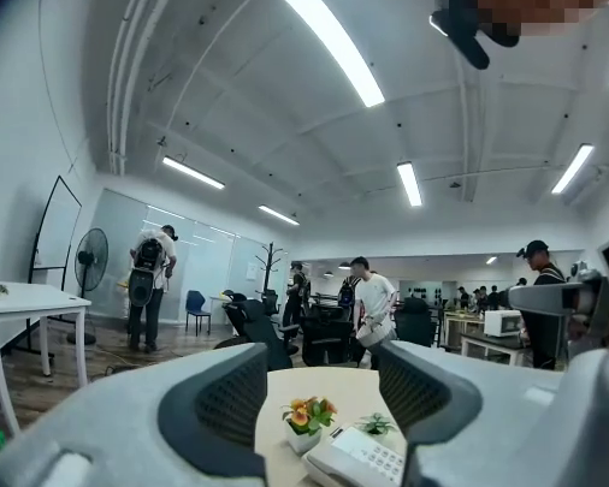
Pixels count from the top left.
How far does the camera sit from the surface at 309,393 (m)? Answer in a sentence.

The surface at 309,393 is at a depth of 0.530 meters.

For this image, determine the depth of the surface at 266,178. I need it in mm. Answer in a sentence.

Seen from the camera, the surface at 266,178 lies at a depth of 4399 millimeters.

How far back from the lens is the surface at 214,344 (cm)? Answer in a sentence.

From where the picture was taken, the surface at 214,344 is about 275.0 centimeters away.

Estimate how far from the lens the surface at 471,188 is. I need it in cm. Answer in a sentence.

The surface at 471,188 is at a depth of 283.4 centimeters.

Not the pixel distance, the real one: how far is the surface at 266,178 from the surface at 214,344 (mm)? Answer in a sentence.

The actual distance between the surface at 266,178 and the surface at 214,344 is close to 3761 millimeters.

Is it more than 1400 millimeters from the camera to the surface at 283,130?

yes

